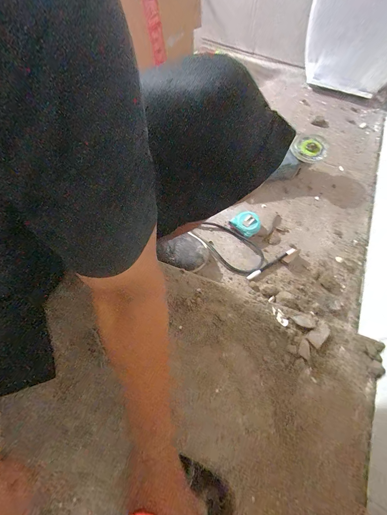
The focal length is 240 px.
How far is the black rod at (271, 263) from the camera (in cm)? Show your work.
Endpoints: (247, 279), (295, 248)
True size ≈ 14.3 cm
Apparent size = √((295 - 247)² + (279 - 248)²) = 57 px
Distance from the camera = focal length × true size / apparent size = 240 × 14.3 / 57 = 60.2 cm
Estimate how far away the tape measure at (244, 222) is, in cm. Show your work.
Endpoints: (235, 215), (258, 232)
True size ≈ 7.3 cm
Apparent size = √((258 - 235)² + (232 - 215)²) = 29 px
Distance from the camera = focal length × true size / apparent size = 240 × 7.3 / 29 = 60.4 cm
